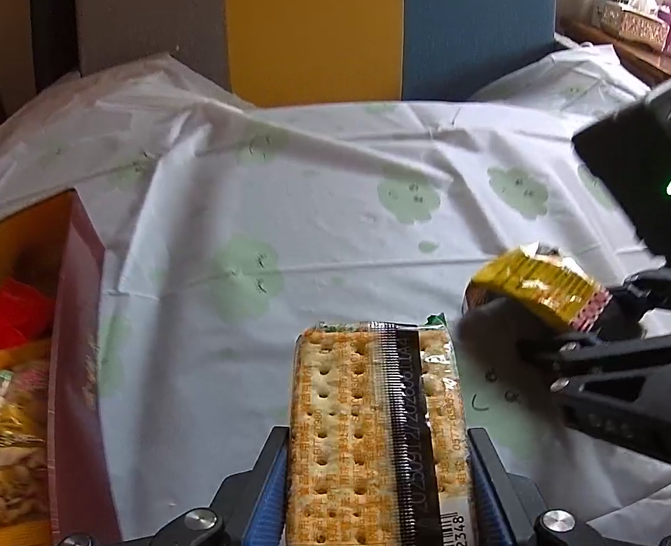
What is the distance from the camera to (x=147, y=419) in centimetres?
18.3

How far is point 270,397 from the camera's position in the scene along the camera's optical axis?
0.619 ft

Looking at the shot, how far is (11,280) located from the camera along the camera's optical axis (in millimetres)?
230

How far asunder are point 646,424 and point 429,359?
0.070 meters

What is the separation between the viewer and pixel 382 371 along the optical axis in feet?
0.383

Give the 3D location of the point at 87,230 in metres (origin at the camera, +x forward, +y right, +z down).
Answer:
(0.244, -0.160, -0.031)

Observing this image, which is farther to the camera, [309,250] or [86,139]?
[86,139]

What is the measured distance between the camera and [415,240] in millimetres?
270

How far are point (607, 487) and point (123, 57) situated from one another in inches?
42.79

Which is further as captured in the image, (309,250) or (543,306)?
(309,250)

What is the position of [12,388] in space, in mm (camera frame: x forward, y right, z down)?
(159, -158, 49)

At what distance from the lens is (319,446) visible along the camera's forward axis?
0.337 feet

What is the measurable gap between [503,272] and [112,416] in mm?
211

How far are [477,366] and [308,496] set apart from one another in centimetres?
13.2

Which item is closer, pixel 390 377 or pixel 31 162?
pixel 390 377

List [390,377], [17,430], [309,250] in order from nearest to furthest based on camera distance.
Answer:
[390,377] → [17,430] → [309,250]

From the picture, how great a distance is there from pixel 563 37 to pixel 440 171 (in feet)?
2.905

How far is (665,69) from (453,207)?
90.0cm

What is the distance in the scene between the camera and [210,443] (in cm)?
17.3

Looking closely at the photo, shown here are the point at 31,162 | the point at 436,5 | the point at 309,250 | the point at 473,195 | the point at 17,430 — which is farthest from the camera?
the point at 436,5

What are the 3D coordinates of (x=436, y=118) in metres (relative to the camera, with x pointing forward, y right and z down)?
(0.400, 0.096, -0.156)

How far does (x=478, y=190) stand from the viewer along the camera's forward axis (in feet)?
1.022

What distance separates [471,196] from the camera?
0.305 m
